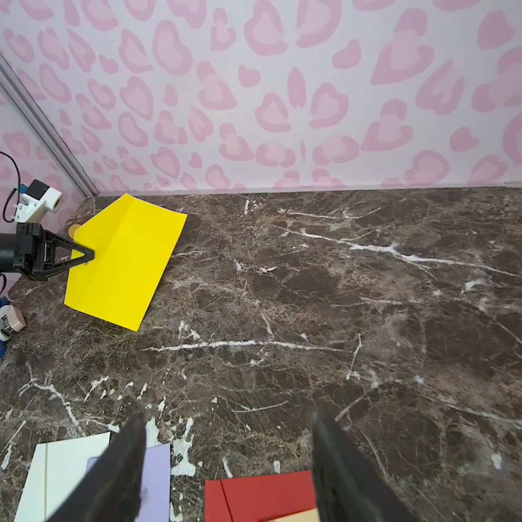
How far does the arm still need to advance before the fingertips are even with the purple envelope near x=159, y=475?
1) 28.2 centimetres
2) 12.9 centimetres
2
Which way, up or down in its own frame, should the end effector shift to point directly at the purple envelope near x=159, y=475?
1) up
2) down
2
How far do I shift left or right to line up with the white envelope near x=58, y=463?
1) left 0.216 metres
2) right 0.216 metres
1
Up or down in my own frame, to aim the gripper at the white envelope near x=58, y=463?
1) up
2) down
2
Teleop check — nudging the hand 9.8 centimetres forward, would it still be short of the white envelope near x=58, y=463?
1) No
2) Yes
2
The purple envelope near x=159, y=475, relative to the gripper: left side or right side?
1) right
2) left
2
